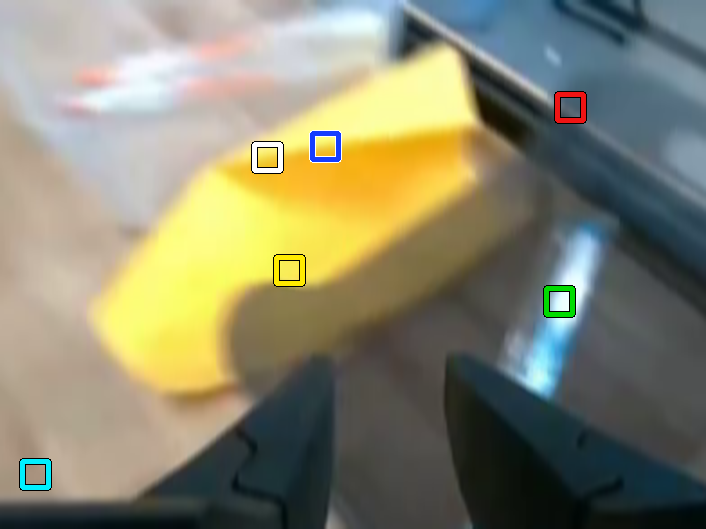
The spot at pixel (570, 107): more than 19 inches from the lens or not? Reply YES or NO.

NO.

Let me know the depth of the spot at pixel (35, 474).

9.2 inches.

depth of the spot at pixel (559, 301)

9.8 inches.

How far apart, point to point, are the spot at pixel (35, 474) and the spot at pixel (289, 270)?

5.4 inches.

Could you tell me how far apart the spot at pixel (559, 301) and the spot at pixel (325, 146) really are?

5.0 inches.

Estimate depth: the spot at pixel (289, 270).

10.8 inches.

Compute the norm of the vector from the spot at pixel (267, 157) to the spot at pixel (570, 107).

5.3 inches.

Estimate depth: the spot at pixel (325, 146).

10.9 inches.

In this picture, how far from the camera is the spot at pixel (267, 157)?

10.8 inches.

